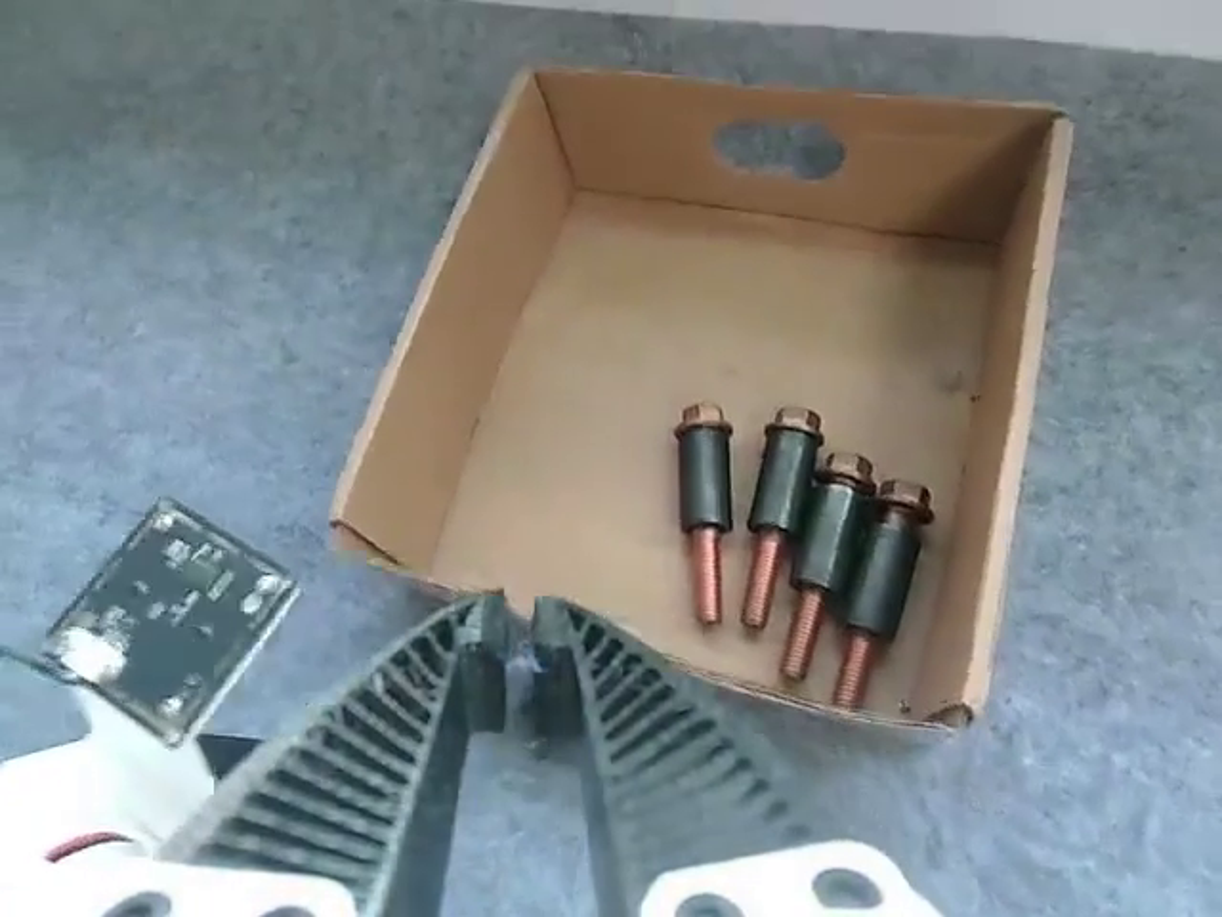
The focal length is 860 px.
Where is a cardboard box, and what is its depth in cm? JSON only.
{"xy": [621, 276], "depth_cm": 36.6}
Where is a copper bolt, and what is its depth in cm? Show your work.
Location: (808, 616)
Endpoints: (790, 680), (814, 588)
Size in the image = sqrt((814 - 790)**2 + (680 - 588)**2) = 95 px
Physical size ~ 3.1 cm
Distance = focal length * physical size / size in the image = 860 * 3.1 / 95 = 28.1 cm
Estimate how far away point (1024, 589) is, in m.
0.280
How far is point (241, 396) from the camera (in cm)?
39.0
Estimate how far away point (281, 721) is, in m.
0.320
